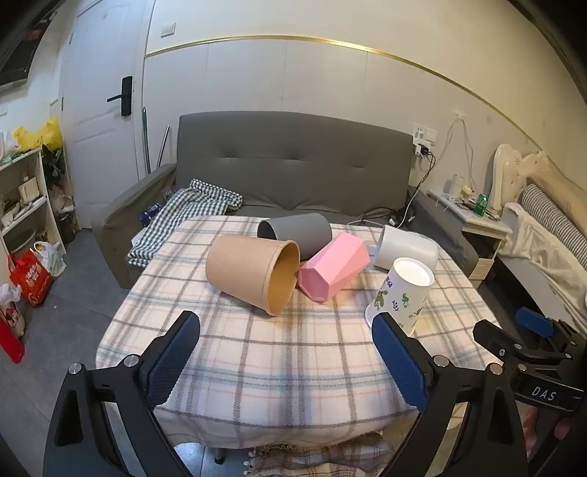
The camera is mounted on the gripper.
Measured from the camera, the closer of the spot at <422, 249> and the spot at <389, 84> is the spot at <422, 249>.
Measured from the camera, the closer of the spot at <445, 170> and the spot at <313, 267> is the spot at <313, 267>.
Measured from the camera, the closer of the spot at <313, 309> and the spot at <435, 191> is the spot at <313, 309>.
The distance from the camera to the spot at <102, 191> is 115.6 cm.
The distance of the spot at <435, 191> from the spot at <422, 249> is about 107.1 cm.
